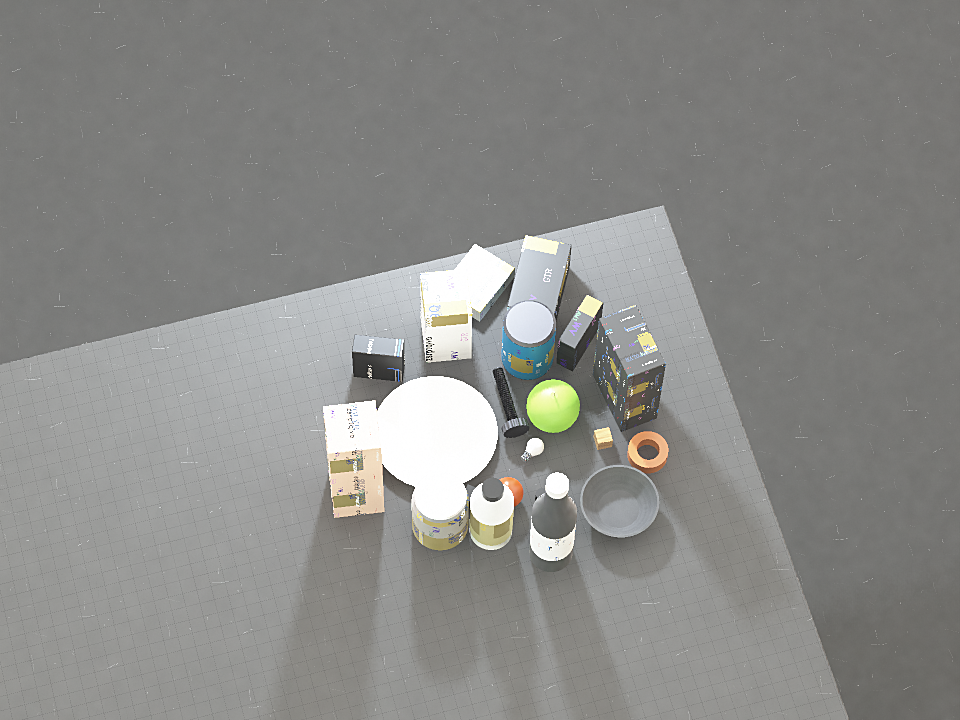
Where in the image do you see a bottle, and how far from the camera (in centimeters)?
(553, 526), 351.8 centimeters

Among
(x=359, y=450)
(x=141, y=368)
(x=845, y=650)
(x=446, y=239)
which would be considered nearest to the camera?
(x=359, y=450)

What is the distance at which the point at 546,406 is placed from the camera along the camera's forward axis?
12.109ft

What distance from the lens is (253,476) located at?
12.166 ft

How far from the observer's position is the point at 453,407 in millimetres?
3755

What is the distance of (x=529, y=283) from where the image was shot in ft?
12.379

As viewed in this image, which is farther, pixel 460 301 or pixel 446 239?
pixel 446 239

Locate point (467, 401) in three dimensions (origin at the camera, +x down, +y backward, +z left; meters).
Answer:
(0.059, -3.753, 0.018)

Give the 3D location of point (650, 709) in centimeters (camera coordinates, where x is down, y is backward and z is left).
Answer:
(46.8, -356.2, -22.8)

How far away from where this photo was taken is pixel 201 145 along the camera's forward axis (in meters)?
4.911

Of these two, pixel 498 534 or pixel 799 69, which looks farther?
pixel 799 69

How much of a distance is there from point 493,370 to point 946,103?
1.562 metres

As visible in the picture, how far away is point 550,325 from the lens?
145.57 inches

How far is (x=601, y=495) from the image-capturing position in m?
3.696

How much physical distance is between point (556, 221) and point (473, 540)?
50.92 inches

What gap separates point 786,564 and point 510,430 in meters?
0.425

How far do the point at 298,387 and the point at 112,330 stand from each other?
41.18 inches

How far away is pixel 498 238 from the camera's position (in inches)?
190.16
